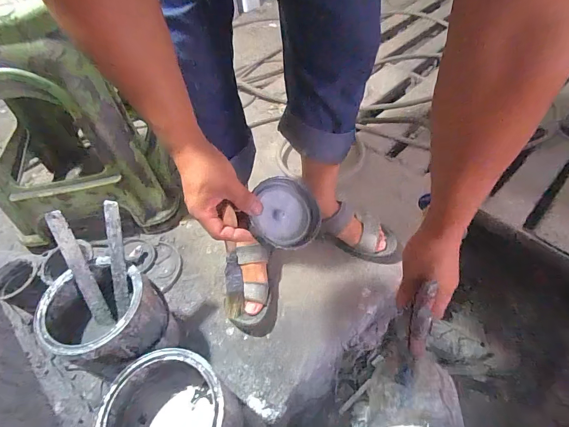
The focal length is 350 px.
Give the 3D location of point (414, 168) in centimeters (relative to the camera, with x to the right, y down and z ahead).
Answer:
(39.0, -13.4, 104.0)

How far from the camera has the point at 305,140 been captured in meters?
0.658

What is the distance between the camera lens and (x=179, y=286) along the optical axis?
80.1 cm

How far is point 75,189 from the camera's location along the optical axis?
746 millimetres

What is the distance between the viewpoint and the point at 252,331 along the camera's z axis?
2.334 ft

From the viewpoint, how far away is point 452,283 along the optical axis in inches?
17.10

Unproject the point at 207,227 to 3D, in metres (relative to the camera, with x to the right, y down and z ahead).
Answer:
(-0.093, 0.017, 0.417)

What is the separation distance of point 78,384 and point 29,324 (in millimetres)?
200

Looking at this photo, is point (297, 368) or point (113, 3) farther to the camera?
point (297, 368)

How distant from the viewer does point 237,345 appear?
0.700 meters

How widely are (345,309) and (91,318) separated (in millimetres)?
491

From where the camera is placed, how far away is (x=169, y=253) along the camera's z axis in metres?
0.853

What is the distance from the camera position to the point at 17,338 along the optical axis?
0.721 m

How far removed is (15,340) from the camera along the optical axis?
0.714m

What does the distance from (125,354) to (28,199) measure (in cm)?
41.8

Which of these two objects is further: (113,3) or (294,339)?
(294,339)

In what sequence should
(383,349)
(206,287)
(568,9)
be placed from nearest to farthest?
(568,9), (206,287), (383,349)

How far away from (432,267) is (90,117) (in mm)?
647

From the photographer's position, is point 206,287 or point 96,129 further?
point 206,287

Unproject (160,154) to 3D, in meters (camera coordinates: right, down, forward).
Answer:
(-0.303, -0.143, 0.846)

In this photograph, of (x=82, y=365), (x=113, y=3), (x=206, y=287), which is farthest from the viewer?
(x=206, y=287)

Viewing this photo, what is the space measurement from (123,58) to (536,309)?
3.281 ft

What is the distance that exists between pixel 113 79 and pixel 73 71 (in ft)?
1.137
